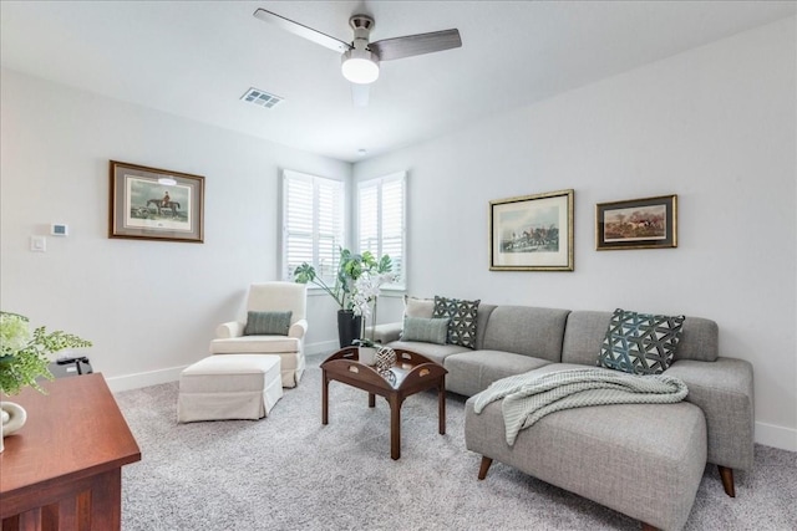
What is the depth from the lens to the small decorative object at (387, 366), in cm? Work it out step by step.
Opposite edges: (388, 347), (390, 383)
Physical size parallel to the image plane ≈ 26.3 cm
Size in pixels = sqrt((390 - 388)^2 + (383 - 347)^2) = 36 px
Focal length ≈ 380 px
Distance = focal length * physical size / size in pixels = 380 * 26.3 / 36 = 277.6 cm
